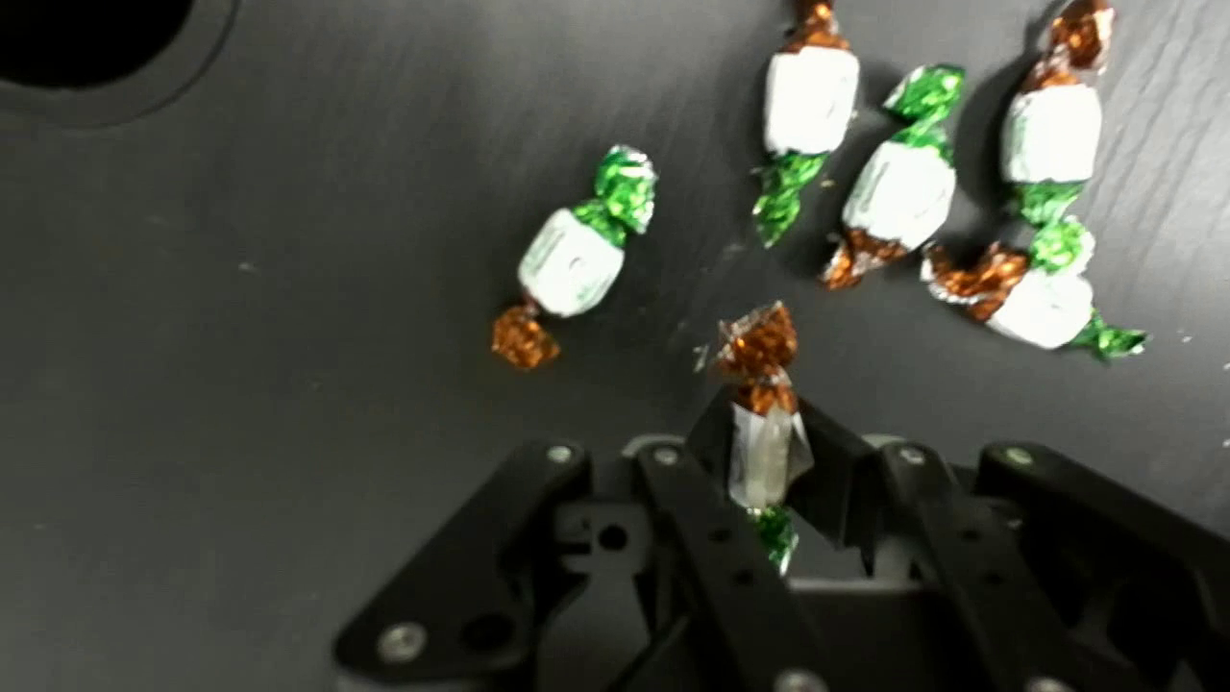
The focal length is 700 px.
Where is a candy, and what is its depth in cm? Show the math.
Pixel: (574, 256)
Edges: (507, 360), (644, 155)
Size in the image = sqrt((644 - 507)**2 + (360 - 155)**2) = 247 px
Actual size ~ 6.1 cm
Depth = focal length * actual size / size in the image = 700 * 6.1 / 247 = 17.3 cm
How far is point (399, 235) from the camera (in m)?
0.176
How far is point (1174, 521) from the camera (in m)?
0.109
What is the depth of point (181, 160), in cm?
16.6
